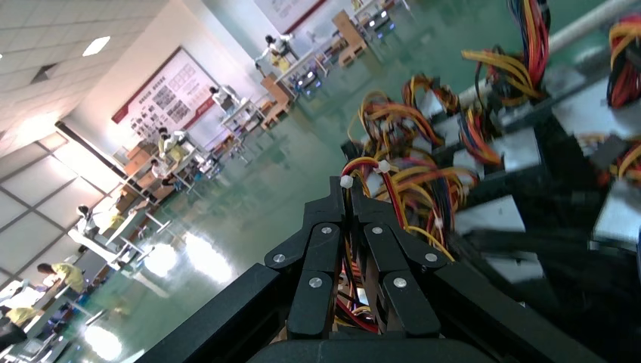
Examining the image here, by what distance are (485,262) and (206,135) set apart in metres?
8.358

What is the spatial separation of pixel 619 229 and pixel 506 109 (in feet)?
0.672

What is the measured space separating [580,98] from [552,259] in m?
0.190

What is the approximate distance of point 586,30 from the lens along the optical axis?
0.531 metres

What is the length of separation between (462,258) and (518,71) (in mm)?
211

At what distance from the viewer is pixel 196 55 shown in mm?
7392

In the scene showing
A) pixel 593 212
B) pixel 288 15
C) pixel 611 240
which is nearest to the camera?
pixel 611 240

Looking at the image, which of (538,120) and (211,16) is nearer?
(538,120)

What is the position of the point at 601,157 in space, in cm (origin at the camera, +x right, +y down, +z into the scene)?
(19.9, -1.9, 23.4)

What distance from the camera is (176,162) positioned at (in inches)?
312.29

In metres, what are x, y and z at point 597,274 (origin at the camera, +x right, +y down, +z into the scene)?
(0.163, 0.053, 0.194)

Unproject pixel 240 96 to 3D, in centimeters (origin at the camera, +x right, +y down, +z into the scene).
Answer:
(-194.0, -206.5, 770.1)

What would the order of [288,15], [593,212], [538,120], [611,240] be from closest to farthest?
[611,240] → [593,212] → [538,120] → [288,15]

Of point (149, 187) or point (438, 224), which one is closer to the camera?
point (438, 224)

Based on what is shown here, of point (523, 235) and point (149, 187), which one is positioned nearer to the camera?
point (523, 235)

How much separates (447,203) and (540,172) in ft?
0.318

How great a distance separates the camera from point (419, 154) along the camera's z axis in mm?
423

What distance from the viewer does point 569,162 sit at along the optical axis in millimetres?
272

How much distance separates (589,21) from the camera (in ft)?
1.728

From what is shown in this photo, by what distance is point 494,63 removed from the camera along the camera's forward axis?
35.0 cm

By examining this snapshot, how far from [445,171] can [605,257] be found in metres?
0.131

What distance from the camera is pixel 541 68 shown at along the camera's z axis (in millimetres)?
332

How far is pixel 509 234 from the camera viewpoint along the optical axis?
238 millimetres
